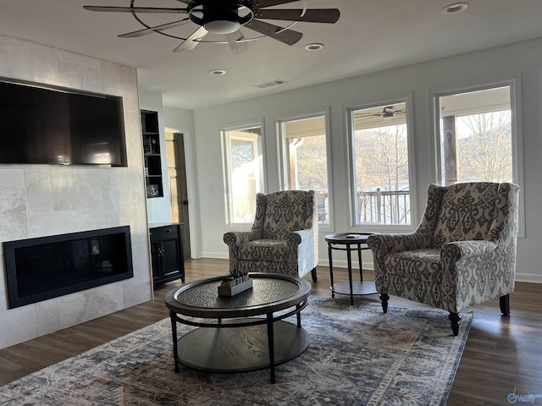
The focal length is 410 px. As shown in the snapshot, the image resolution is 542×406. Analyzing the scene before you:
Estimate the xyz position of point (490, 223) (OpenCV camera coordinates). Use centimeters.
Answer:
(172, 16, 322)

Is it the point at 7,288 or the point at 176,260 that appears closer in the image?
the point at 7,288

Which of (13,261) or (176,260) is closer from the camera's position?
(13,261)

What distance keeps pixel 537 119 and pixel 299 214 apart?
8.40 feet

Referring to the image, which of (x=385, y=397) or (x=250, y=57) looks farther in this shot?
(x=250, y=57)

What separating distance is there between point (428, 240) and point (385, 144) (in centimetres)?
185

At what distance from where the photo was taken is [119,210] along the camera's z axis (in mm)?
4008

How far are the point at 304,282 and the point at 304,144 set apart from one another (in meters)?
3.23

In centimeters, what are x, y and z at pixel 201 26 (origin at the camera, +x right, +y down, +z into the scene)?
(-39, -99, 230)

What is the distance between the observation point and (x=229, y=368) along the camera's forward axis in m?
2.34

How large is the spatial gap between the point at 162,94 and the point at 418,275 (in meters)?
4.03

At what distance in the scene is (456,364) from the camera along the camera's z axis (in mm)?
2432

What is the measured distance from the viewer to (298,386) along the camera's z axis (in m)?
2.25

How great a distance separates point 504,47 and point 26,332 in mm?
5102

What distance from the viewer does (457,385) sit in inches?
86.7

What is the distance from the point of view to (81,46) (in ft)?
11.5

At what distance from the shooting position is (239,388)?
226 centimetres

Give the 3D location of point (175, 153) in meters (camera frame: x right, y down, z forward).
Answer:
(-1.54, -0.80, 6.63)

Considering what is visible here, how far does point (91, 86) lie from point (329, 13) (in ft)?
8.27

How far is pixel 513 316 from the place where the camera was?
3.18 metres

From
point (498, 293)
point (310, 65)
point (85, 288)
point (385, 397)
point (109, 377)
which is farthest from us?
point (310, 65)

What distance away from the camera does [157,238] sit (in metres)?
4.62

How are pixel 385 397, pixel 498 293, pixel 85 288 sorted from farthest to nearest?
1. pixel 85 288
2. pixel 498 293
3. pixel 385 397
